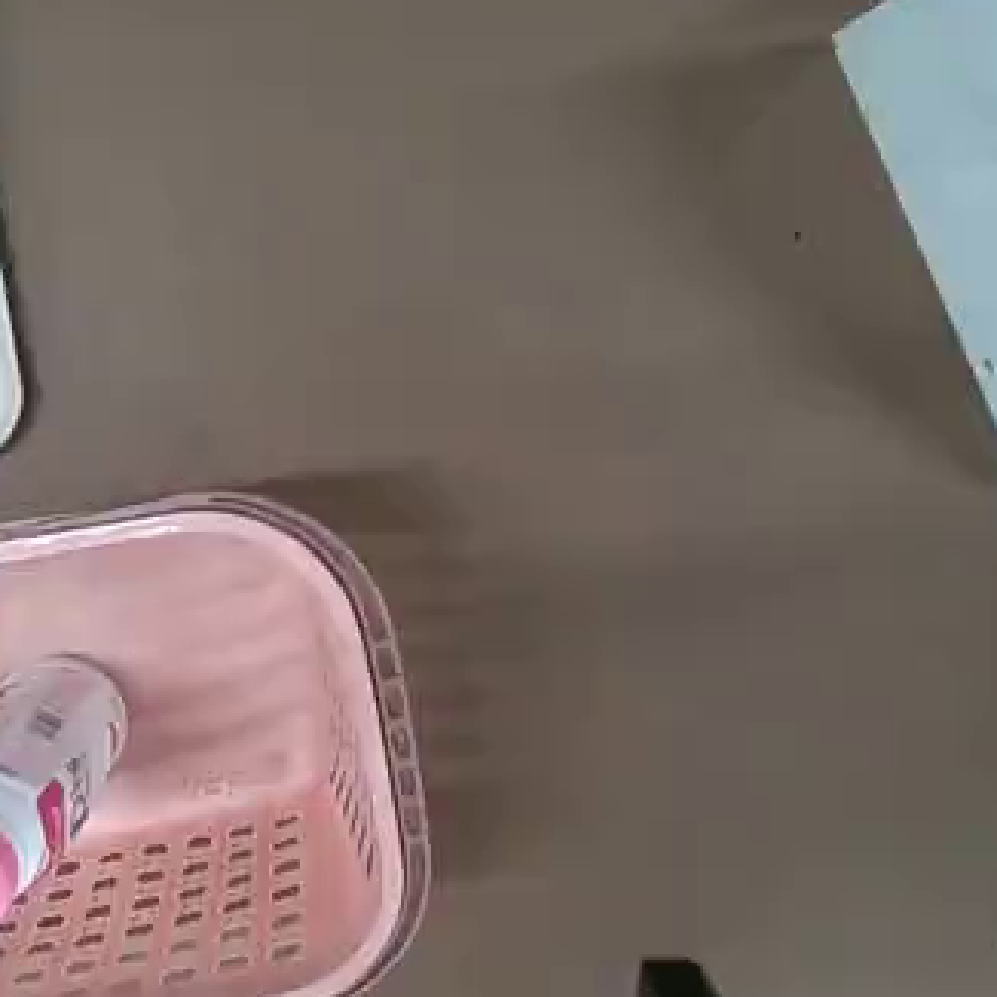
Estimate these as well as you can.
Estimate the distance from the fingertips to the bottle at pixel (10, 790). Use inches. Leave out the unit.
11.6

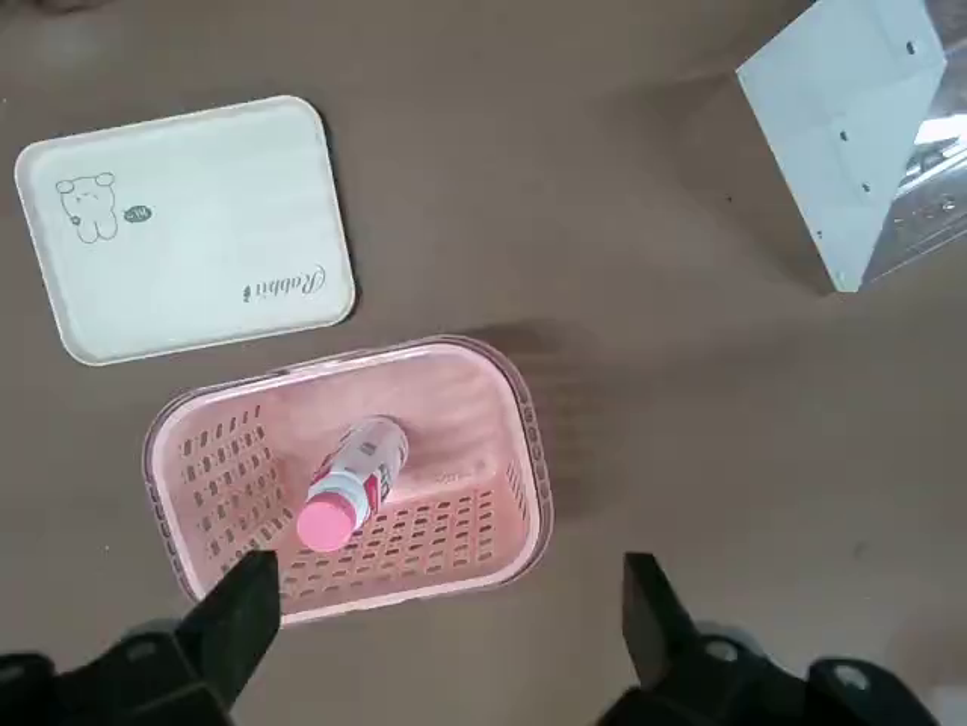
Estimate the distance from the fingertips to the bottle at pixel (354, 480). Use inches. Leave out the unit.
12.0

